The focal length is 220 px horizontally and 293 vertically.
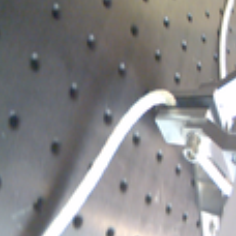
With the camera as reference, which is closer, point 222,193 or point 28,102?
point 28,102

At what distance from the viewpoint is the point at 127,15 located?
13.9cm

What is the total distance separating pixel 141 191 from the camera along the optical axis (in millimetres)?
145

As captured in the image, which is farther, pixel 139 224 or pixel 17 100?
pixel 139 224

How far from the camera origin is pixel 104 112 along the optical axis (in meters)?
0.129

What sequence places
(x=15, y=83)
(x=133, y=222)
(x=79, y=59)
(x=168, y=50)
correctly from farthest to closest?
(x=168, y=50) → (x=133, y=222) → (x=79, y=59) → (x=15, y=83)

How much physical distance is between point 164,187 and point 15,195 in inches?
4.13

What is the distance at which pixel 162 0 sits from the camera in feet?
0.524

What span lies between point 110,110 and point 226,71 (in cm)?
15.8

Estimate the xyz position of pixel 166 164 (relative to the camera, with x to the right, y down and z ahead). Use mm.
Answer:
(36, 26, 160)

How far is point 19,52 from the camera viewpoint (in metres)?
0.099

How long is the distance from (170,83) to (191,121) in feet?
0.167

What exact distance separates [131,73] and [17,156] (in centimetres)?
7.9

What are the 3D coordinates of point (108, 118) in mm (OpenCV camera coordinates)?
(-6, 0, 132)

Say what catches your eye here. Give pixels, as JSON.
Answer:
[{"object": "cable", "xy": [121, 139]}]

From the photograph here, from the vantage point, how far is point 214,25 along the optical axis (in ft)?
0.681

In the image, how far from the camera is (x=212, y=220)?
19.8 cm

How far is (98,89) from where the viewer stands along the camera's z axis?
12.6 cm
